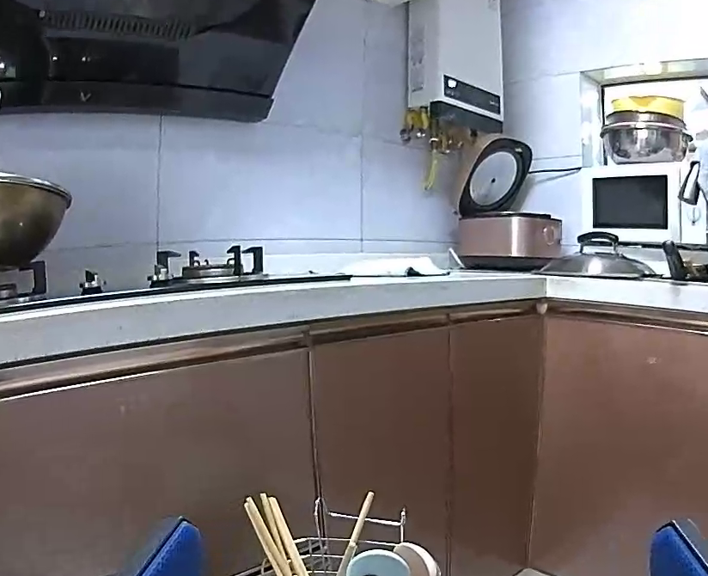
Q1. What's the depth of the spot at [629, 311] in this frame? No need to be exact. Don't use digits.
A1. Ninety-four centimetres

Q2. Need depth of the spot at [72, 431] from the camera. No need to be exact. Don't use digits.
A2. Fifty-one centimetres

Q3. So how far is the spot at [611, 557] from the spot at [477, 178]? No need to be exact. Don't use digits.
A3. One hundred fifteen centimetres

